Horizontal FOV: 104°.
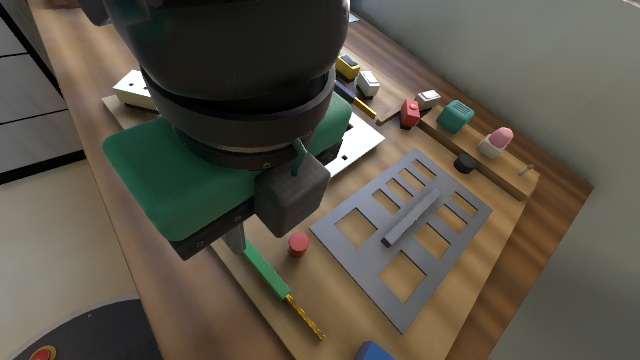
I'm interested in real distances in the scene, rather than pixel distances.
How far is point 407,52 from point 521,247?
50.3 centimetres

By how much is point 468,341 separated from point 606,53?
492 millimetres

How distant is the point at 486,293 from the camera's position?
30.4 centimetres

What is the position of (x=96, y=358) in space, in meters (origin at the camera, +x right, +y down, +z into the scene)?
(-0.513, 0.410, 0.580)

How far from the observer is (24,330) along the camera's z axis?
2.574 feet

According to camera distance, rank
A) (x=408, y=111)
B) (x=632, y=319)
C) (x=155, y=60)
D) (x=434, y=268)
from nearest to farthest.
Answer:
(x=155, y=60), (x=434, y=268), (x=408, y=111), (x=632, y=319)

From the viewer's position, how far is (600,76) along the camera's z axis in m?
0.415

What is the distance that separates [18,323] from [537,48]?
1541 millimetres

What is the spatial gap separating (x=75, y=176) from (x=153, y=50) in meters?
1.453

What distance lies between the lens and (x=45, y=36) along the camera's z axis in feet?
1.374

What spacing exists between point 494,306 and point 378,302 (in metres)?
0.148

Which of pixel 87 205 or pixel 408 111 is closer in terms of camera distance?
pixel 408 111

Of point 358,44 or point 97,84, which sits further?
point 358,44

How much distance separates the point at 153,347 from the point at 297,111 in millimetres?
785

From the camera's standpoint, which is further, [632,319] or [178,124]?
[632,319]

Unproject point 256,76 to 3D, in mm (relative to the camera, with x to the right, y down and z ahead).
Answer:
(-19, -30, 74)

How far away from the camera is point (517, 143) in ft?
1.624

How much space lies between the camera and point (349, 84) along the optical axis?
0.490m

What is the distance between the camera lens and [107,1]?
0.064 meters

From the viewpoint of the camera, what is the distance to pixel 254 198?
0.407 ft

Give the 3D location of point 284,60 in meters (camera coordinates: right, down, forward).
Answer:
(-0.011, -0.037, 0.078)

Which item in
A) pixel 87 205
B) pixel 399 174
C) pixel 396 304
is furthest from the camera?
pixel 87 205

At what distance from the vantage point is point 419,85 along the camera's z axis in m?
0.552
